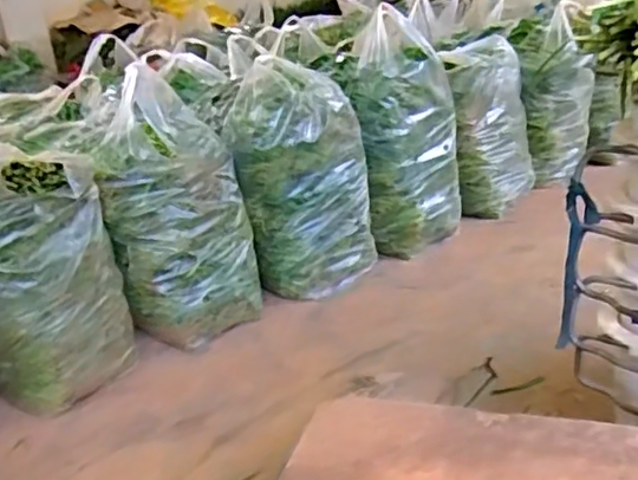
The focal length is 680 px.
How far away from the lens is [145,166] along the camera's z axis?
137.5 cm

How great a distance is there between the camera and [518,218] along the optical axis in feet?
6.641

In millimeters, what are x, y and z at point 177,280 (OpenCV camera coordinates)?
(-303, 88, 1461)

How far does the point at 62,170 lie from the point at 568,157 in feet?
5.018

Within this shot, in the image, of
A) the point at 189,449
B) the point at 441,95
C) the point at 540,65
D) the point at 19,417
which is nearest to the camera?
the point at 189,449

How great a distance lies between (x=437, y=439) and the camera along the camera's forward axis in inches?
24.37

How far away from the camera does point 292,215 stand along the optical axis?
159.2cm

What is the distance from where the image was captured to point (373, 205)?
1.796m

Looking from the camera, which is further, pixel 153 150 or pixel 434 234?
pixel 434 234

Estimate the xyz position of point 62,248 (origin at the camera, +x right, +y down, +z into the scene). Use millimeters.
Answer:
(-482, 17, 1278)

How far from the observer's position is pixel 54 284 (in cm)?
127.3

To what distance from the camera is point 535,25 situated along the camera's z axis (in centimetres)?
210.3

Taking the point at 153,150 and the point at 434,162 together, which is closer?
the point at 153,150

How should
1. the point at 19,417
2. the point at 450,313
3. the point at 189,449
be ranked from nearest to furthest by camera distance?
1. the point at 189,449
2. the point at 19,417
3. the point at 450,313

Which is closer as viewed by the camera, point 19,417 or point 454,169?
point 19,417

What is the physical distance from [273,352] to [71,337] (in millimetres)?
412

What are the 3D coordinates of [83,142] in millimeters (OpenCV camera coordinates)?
(-515, -213, 1491)

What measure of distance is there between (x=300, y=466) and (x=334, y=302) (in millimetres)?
1031

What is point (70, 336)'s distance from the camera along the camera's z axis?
1320mm

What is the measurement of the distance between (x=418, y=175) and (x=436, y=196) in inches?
3.41

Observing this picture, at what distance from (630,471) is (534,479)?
0.080 metres

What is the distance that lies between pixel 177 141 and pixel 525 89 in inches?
45.87

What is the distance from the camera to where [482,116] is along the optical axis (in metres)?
1.913
